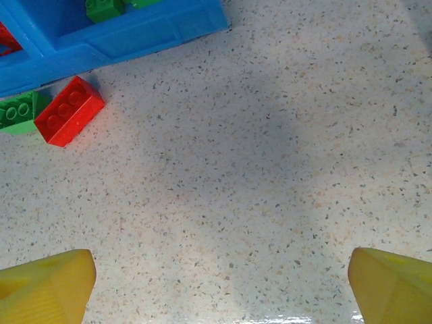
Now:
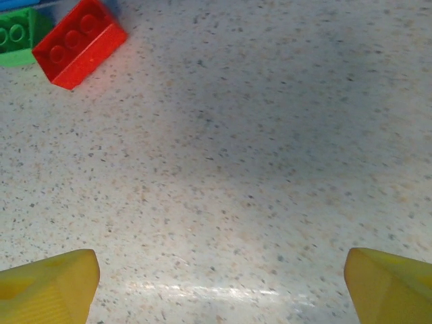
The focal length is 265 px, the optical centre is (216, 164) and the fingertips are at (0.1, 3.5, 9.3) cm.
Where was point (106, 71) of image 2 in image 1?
[90, 130]
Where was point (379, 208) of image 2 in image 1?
[302, 214]
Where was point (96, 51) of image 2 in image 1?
[80, 116]
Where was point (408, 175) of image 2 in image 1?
[319, 185]
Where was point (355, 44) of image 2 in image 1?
[268, 92]
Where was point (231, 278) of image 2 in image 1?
[194, 287]
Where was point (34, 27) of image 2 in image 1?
[36, 104]
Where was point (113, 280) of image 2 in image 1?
[98, 302]
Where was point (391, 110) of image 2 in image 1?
[299, 137]
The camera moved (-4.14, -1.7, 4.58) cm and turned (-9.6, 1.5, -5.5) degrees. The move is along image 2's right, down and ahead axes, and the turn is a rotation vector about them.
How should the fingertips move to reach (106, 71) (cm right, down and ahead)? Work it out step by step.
In image 1: (90, 130)
Lens distortion: small
Without the rotation = (90, 130) rotated by (9.6, -1.5, 5.5) degrees = (82, 70)
Shift in x = 82 - 106 = -24 px
Pixels from centre = 82 - 216 = -134 px
Depth = (focal length × move right - pixels from centre × move ahead) / shift = (265 × (-4.14) - (-134) × 4.58) / (-24) = (-1097.1 - (-613.72)) / (-24) = -483.38 / (-24) = 20.1 cm
Right of the camera ≈ -8.5 cm
Down from the camera ≈ -7.2 cm
Offset = (right, down, depth) - fingertips = (-8.5, -7.2, 20.1) - (0.1, 3.5, 9.3) = (-8.6, -10.7, 10.8) cm
Would the fingertips close on that exact spot? no
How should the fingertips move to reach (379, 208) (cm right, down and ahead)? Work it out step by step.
In image 1: (302, 214)
Lens distortion: small
Without the rotation = (302, 214) rotated by (9.6, -1.5, 5.5) degrees = (290, 176)
Shift in x = 290 - 379 = -89 px
Pixels from centre = 290 - 216 = 74 px
Depth = (focal length × move right - pixels from centre × move ahead) / shift = (265 × (-4.14) - 74 × 4.58) / (-89) = (-1097.1 - 338.92) / (-89) = -1436.02 / (-89) = 16.1 cm
Right of the camera = (x - centre x) × depth / focal length = (379 - 216) × 16.1 / 265 = 9.9 cm
Down from the camera = (y - centre y) × depth / focal length = (208 - 164) × 16.1 / 265 = 2.7 cm
Offset = (right, down, depth) - fingertips = (9.9, 2.7, 16.1) - (0.1, 3.5, 9.3) = (9.8, -0.8, 6.8) cm
Would the fingertips close on that exact spot? no
